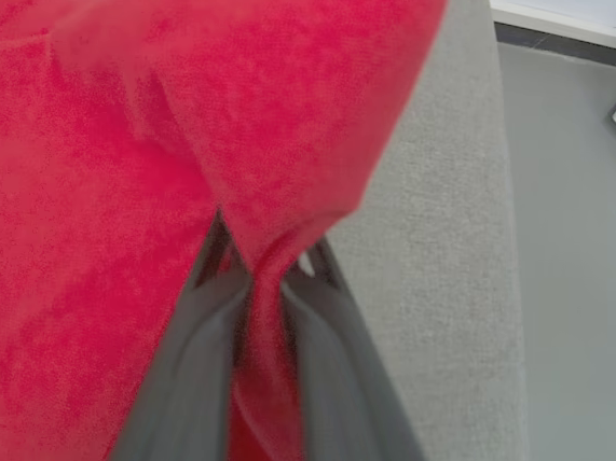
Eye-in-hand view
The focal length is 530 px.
**Question:** How far is the garment at (25, 226) from where the picture was taken?
**Answer:** about 15.4 cm

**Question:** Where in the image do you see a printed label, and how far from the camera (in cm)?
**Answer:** can't see any printed label

**Question:** What is the depth value of the point at (567, 292)?
**Answer:** about 77.0 cm

